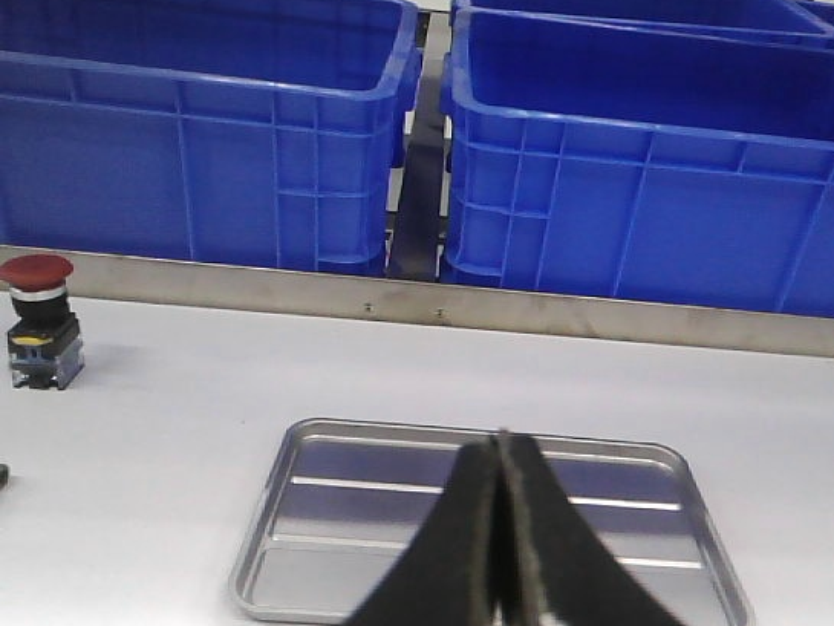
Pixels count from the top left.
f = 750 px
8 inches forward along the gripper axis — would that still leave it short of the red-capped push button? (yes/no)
yes
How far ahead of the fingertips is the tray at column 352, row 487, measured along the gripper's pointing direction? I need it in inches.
9.7 inches forward.
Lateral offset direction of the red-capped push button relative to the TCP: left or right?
left
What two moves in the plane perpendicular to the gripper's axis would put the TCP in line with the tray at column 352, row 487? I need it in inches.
It's 3.0 inches to the left and 6.8 inches down.
